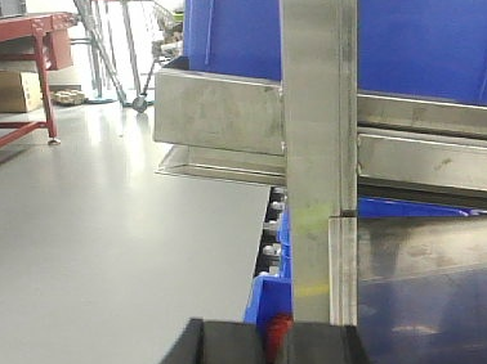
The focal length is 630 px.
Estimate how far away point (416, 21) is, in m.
0.631
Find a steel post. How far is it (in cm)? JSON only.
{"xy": [317, 113], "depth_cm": 54.4}
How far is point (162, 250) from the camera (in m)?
2.426
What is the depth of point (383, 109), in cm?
58.9
